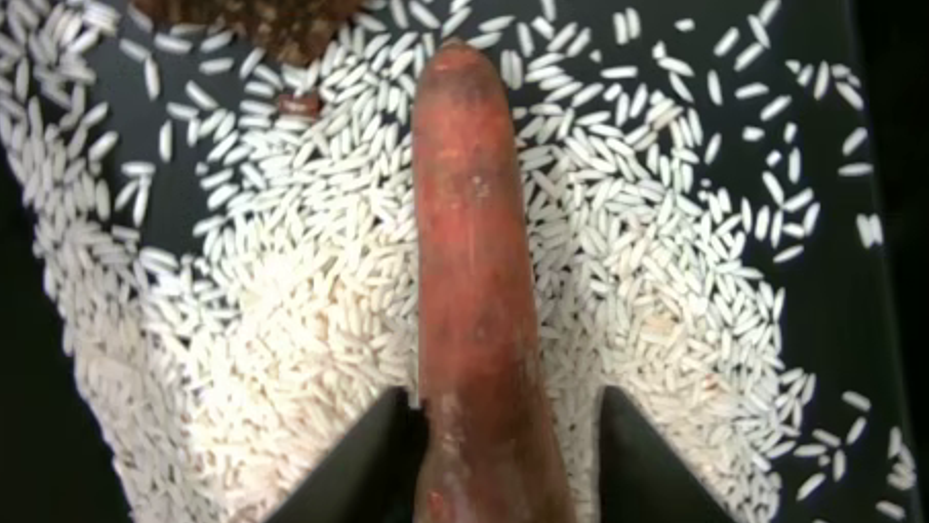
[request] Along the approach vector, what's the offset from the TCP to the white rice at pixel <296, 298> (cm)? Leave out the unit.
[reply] 3.9
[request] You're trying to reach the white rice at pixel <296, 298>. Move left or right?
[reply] left
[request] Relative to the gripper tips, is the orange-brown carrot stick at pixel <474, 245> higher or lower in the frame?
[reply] higher
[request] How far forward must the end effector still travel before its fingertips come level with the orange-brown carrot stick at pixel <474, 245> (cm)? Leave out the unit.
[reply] 2.5
